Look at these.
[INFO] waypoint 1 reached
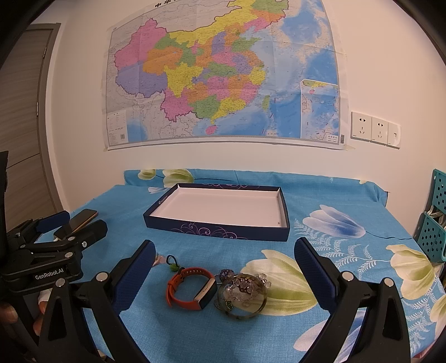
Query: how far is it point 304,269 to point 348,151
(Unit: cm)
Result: Measured in 3D, the distance from point 304,269 to point 348,151 is 52.9 centimetres.
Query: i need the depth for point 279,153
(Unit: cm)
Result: The camera is separated from point 279,153 by 49.9 centimetres.
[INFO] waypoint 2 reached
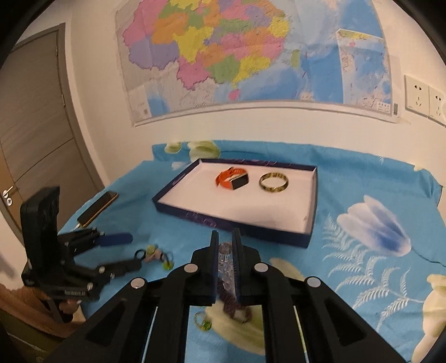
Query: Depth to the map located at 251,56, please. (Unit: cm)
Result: The range from the camera to the map located at 251,56 is 31.1 centimetres.
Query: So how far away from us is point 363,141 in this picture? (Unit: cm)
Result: The camera sees point 363,141 at a depth of 29.7 centimetres.
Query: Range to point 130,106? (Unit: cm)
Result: Relative to the camera, point 130,106 sits at a depth of 60.5 centimetres.
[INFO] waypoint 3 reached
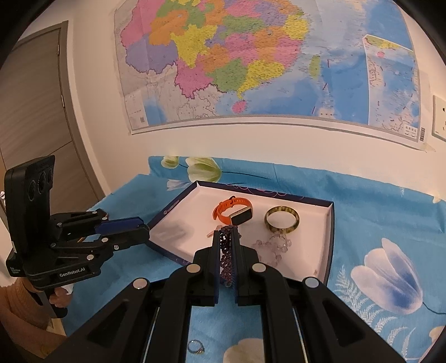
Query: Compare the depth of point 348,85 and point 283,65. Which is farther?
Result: Comparing point 283,65 and point 348,85, the more distant object is point 283,65.
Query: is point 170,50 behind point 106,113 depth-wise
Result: no
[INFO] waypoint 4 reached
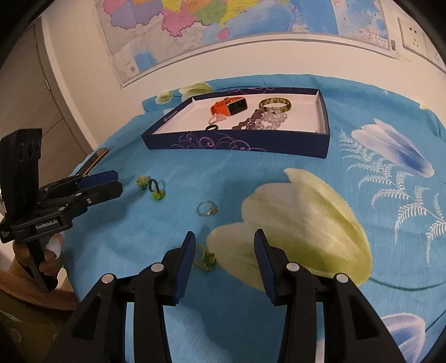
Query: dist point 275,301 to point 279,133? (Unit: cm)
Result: The estimated distance from point 279,133 to point 275,301 is 16.2 centimetres.
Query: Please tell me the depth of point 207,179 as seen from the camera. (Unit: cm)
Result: The depth of point 207,179 is 19.4 centimetres.
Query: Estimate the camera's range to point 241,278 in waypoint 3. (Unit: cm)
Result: The camera sees point 241,278 in waypoint 3 at a depth of 7.5 centimetres.
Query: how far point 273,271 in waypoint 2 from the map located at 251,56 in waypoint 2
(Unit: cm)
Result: In the real scene, point 273,271 in waypoint 2 and the map located at 251,56 in waypoint 2 are separated by 44.0 centimetres, point to point.
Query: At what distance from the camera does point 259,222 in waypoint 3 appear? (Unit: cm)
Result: From the lens, point 259,222 in waypoint 3 is about 29.0 centimetres away.
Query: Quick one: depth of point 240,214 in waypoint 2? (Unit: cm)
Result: The camera depth at point 240,214 in waypoint 2 is 29.2 centimetres.
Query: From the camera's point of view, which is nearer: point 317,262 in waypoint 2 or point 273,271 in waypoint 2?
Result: Between point 317,262 in waypoint 2 and point 273,271 in waypoint 2, the one more in the foreground is point 273,271 in waypoint 2.
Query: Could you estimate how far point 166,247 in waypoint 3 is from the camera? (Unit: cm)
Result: Point 166,247 in waypoint 3 has a depth from the camera of 27.4 centimetres.
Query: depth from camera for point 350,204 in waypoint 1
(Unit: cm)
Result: From the lens, point 350,204 in waypoint 1 is about 39.2 centimetres away.
